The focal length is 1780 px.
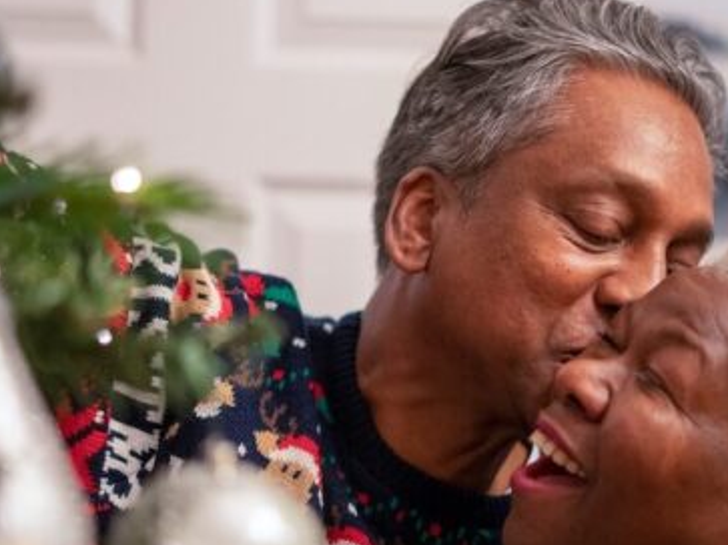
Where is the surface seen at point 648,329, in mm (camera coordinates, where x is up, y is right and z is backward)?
(-39, 196, -1215)

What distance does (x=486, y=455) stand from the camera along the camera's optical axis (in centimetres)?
145

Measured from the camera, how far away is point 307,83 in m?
2.19

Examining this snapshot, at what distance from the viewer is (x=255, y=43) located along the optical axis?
2.19m

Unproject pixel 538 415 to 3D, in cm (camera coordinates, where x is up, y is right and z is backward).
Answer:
(-11, 13, -133)

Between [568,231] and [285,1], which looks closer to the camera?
[568,231]

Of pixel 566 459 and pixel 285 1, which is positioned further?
pixel 285 1

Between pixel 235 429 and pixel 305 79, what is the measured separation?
92 centimetres

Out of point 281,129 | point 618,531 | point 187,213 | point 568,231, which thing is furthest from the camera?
point 281,129

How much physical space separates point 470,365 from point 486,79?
0.75 feet

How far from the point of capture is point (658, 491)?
3.76ft

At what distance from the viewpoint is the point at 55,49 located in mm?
2188

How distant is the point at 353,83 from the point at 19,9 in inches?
16.4

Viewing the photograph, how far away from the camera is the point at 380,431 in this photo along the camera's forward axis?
1432mm

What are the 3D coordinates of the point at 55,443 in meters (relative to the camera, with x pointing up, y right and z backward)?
(-0.05, -0.08, -0.47)

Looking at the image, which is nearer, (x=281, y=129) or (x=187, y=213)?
(x=187, y=213)

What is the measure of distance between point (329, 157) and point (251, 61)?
0.15 metres

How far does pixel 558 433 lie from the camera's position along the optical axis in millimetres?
1223

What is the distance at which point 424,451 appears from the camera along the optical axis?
142cm

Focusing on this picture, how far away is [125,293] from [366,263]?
64.7 inches

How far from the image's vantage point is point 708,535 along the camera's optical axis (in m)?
1.14

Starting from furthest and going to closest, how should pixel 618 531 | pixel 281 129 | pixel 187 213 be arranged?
pixel 281 129 → pixel 618 531 → pixel 187 213

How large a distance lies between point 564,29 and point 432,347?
28cm
